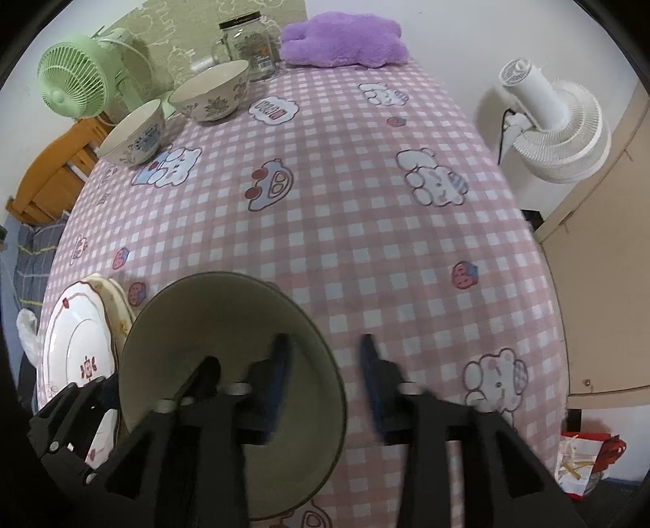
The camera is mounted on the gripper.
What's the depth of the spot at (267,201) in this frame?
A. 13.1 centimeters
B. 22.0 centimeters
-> B
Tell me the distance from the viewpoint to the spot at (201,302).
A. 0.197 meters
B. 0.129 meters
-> B
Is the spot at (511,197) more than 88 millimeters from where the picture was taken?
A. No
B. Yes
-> B
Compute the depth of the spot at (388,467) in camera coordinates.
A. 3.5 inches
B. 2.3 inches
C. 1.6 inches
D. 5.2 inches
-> D
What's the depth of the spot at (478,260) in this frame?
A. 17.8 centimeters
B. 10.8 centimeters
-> A
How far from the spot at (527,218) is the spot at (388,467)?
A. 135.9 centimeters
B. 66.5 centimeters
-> A
